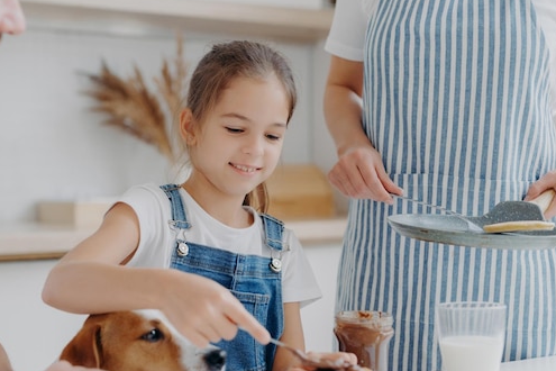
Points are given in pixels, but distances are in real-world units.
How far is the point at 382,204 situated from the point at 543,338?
33cm

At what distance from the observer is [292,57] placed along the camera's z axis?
3.36 metres

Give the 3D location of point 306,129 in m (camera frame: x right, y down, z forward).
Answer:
(0.10, -0.20, 3.43)

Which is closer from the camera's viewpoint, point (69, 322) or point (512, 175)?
point (512, 175)

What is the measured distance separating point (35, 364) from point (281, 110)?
3.97 ft

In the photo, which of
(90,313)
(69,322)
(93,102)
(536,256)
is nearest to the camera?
(90,313)

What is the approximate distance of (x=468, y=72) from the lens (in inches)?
60.3

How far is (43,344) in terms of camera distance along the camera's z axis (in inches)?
94.4

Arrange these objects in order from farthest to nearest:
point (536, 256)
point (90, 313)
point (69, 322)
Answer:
point (69, 322) > point (536, 256) > point (90, 313)

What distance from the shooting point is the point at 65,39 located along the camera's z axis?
9.51 feet

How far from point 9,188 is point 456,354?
2.00 metres

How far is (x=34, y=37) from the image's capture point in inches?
112

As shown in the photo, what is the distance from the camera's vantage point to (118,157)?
3021 millimetres

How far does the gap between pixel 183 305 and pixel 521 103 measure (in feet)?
2.52

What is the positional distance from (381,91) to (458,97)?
14cm

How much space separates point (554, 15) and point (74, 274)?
88 cm

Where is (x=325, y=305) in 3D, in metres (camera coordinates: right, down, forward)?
(0.14, 0.36, 2.82)

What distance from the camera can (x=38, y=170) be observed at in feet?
9.44

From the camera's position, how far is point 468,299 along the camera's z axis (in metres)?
1.49

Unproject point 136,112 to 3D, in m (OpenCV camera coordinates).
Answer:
(-0.43, -0.22, 2.92)

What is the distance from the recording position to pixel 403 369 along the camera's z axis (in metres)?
1.51

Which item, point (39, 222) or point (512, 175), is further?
point (39, 222)

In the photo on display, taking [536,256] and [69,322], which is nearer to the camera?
[536,256]
